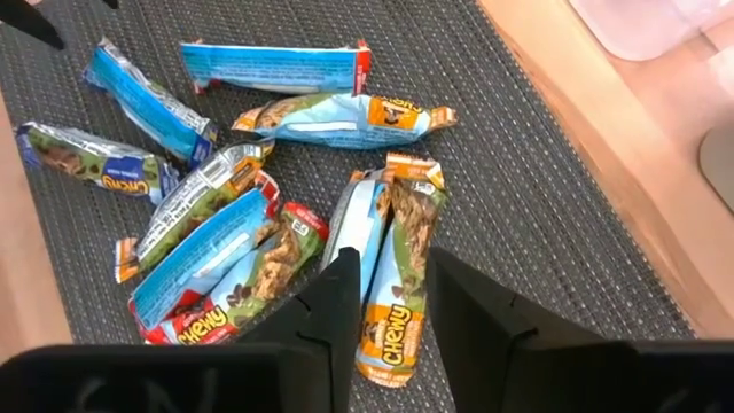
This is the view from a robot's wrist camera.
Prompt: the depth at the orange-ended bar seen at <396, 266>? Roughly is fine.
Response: 215 mm

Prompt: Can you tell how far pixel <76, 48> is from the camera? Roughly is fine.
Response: 301 mm

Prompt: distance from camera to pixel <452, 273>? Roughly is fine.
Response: 86 mm

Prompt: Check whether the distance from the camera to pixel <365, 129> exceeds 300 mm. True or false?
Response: false

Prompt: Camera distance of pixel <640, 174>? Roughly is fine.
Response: 223 mm

